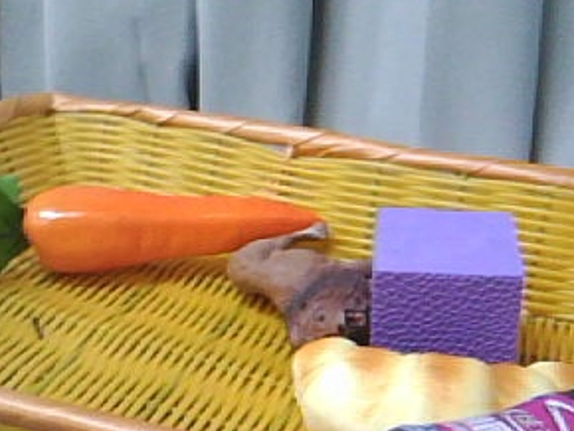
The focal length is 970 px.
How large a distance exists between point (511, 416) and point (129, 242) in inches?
8.94

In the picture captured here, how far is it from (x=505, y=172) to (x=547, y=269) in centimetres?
5.1

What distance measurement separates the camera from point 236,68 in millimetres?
680

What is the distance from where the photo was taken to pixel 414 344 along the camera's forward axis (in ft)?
1.24

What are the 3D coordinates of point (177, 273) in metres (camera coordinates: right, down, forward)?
(-0.054, 0.029, 0.482)

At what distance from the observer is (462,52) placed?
0.64 m

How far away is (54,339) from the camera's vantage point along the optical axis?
1.372ft

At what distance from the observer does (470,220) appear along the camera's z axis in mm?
411

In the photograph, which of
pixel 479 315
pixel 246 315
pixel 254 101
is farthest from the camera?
pixel 254 101

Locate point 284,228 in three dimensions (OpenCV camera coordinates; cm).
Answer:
(-0.1, 0.6, 47.2)

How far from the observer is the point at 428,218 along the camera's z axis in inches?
16.17

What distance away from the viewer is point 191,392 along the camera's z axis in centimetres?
38.5

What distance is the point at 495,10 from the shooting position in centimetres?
62.3

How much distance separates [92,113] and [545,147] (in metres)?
0.31

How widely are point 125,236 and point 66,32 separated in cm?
28.7

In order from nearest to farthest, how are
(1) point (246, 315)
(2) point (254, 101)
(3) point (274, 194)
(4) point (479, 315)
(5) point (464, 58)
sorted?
1. (4) point (479, 315)
2. (1) point (246, 315)
3. (3) point (274, 194)
4. (5) point (464, 58)
5. (2) point (254, 101)

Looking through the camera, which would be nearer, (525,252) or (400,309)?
(400,309)

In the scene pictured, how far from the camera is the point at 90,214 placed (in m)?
0.46

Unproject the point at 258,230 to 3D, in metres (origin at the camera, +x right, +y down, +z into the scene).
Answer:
(-0.014, 0.007, 0.469)

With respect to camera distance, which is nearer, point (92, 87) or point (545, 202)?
point (545, 202)

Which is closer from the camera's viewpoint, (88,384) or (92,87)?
(88,384)

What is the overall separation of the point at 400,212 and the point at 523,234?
0.257ft

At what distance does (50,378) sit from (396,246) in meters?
0.15
